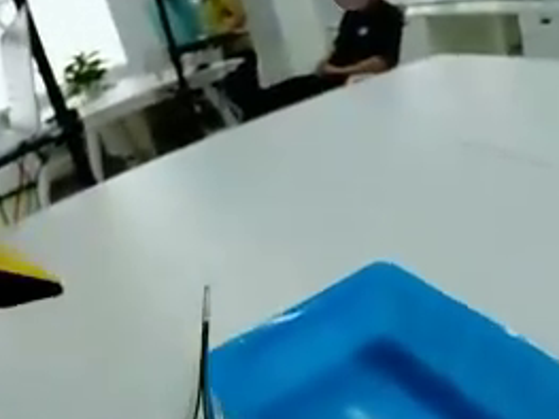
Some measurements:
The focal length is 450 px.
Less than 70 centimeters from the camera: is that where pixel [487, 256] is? Yes
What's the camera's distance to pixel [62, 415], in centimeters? 25.3 centimeters
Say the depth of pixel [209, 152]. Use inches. 29.6 inches
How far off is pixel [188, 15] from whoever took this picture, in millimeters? 1768 millimeters
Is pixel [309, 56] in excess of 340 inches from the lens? No
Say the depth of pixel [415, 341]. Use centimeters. 23.8 centimeters
